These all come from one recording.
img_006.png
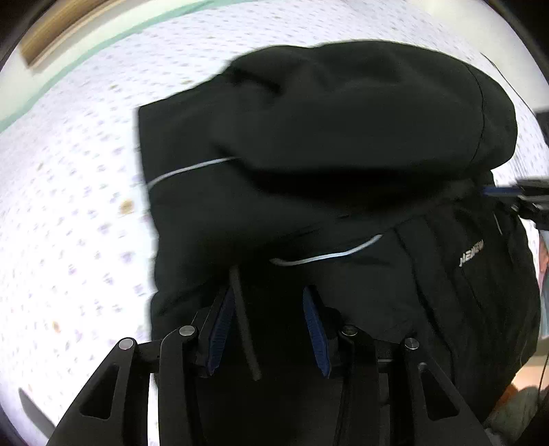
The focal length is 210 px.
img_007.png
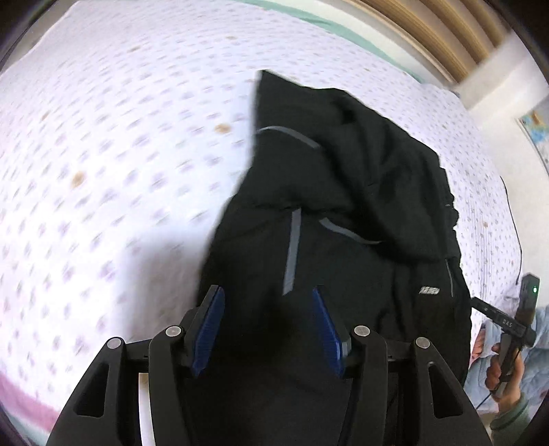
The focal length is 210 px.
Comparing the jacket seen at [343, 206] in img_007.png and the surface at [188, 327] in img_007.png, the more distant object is the jacket seen at [343, 206] in img_007.png.
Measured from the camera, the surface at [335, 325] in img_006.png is 3 in away.
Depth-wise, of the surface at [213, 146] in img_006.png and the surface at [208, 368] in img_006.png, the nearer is the surface at [208, 368] in img_006.png.
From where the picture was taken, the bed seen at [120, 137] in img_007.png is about 8 in away.
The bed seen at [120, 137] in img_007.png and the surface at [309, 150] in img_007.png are 10 in apart.
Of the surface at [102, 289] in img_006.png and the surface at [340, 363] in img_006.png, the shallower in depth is the surface at [340, 363] in img_006.png.
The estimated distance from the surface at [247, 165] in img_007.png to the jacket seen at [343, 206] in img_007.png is 5 in.
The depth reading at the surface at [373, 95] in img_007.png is 18 in.
